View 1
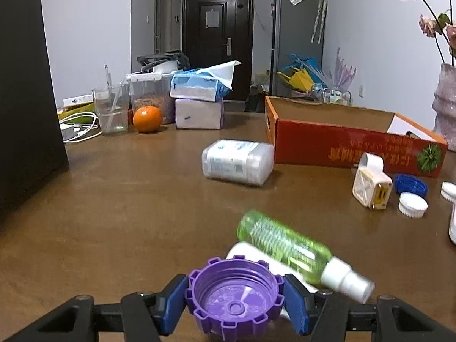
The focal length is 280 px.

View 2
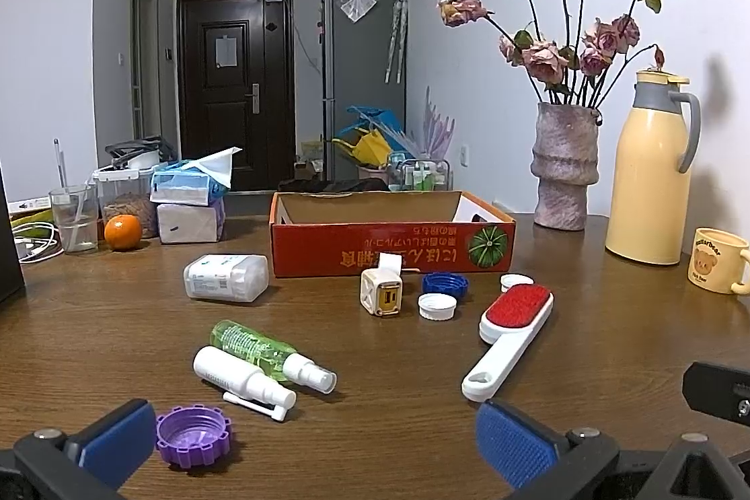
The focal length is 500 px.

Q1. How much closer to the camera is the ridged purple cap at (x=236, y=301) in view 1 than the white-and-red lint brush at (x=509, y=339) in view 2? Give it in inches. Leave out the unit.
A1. 11.4

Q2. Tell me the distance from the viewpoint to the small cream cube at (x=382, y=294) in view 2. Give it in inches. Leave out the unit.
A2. 20.9

